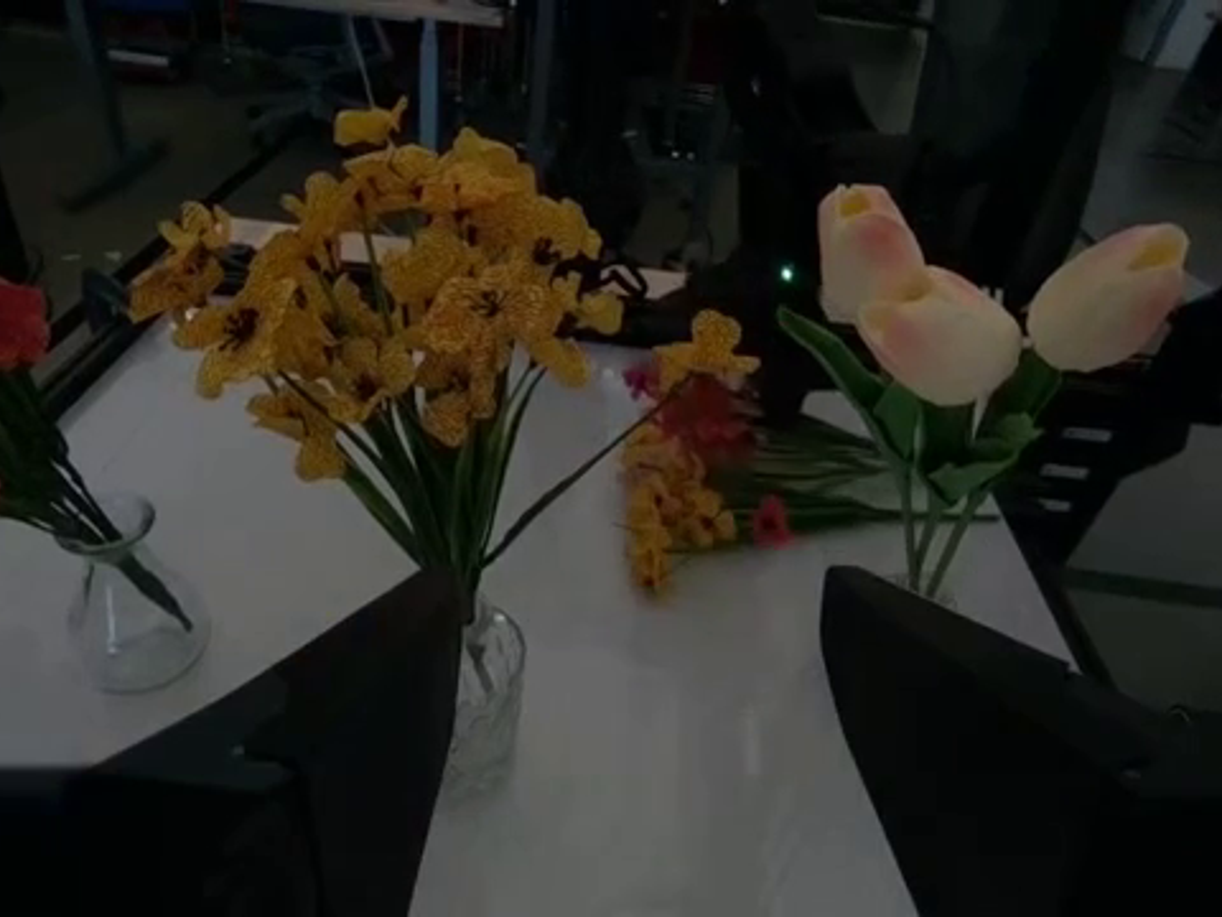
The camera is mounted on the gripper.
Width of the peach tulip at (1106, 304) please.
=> Approx. 3.0 cm.
